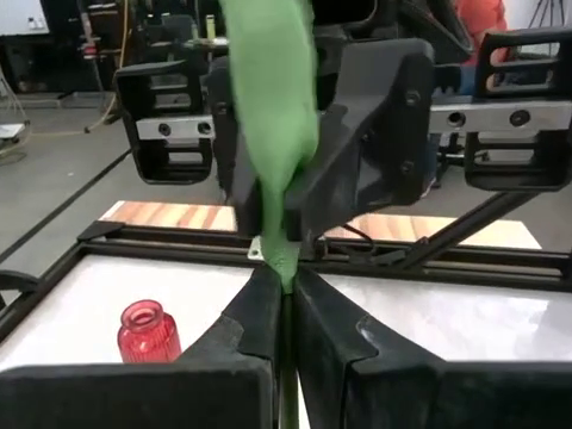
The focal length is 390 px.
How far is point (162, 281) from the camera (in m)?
0.565
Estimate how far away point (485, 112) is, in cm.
14.1
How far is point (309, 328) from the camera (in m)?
0.079
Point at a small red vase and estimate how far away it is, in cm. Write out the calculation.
Pixel: (147, 334)
Edges: (119, 330), (178, 330)
Apparent span = 178 - 119 = 59 px
Actual span ~ 4.9 cm
Depth = focal length * actual span / apparent span = 390 * 4.9 / 59 = 32.4 cm
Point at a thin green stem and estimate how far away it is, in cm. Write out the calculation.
Pixel: (280, 265)
Edges: (245, 148), (318, 138)
Apparent span = sqrt((318 - 245)**2 + (148 - 138)**2) = 74 px
Actual span ~ 2.1 cm
Depth = focal length * actual span / apparent span = 390 * 2.1 / 74 = 11.1 cm
